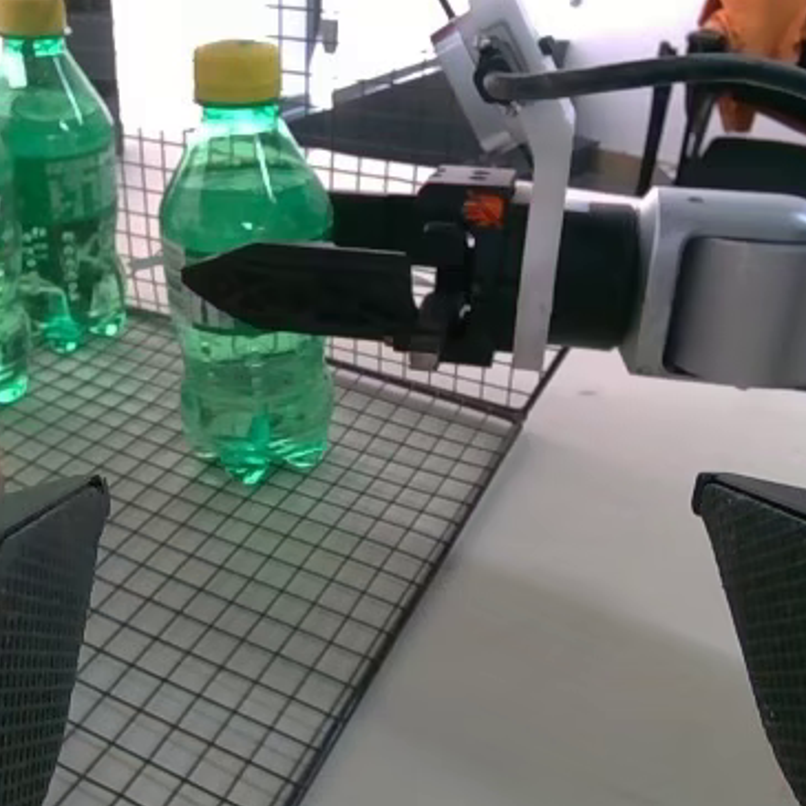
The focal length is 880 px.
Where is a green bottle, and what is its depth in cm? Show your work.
Pixel: (250, 385)
Opposite edges: (243, 42), (248, 482)
Size in the image = sqrt((248 - 243)**2 + (482 - 42)**2) = 440 px
Real size ~ 16.1 cm
Depth = focal length * real size / size in the image = 880 * 16.1 / 440 = 32.2 cm
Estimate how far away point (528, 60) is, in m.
0.250
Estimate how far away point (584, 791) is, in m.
0.238
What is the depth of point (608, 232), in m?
0.261
